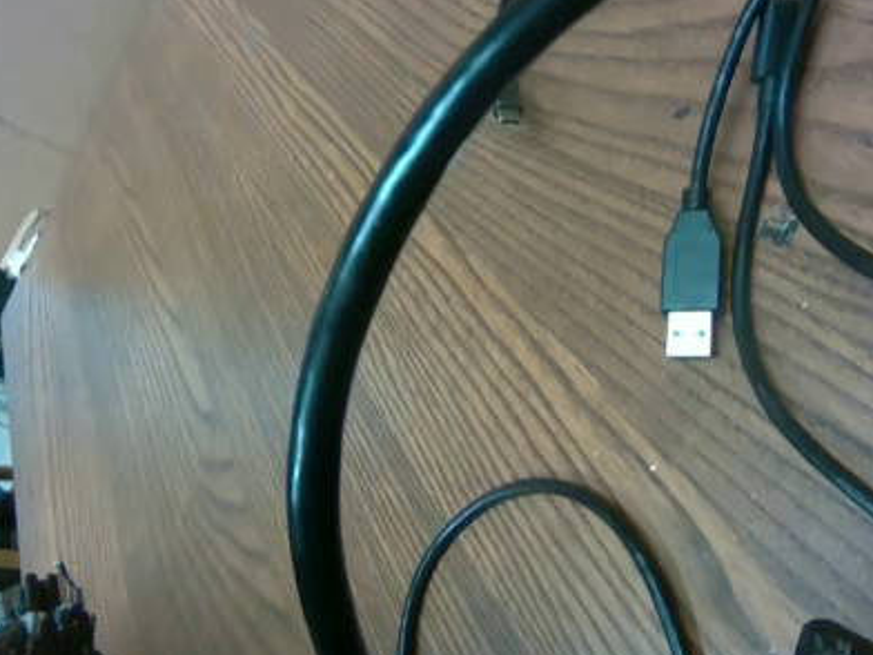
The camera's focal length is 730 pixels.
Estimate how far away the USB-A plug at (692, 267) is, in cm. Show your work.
Physical size: about 4.3 cm
Edge pixels: (692, 208), (692, 357)
Apparent size = 357 - 208 = 149 px
Depth = focal length * physical size / apparent size = 730 * 4.3 / 149 = 21.1 cm
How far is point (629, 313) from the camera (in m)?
0.224
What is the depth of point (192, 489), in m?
0.392
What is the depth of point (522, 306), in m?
0.255
